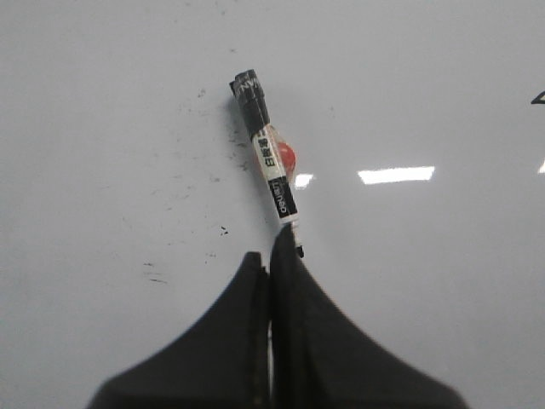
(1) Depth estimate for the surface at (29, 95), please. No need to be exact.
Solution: about 33 centimetres
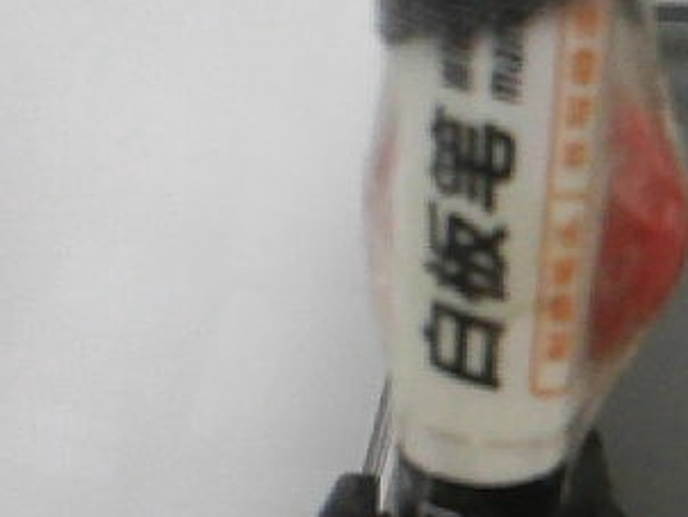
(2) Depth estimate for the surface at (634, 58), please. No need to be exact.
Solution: about 8 centimetres
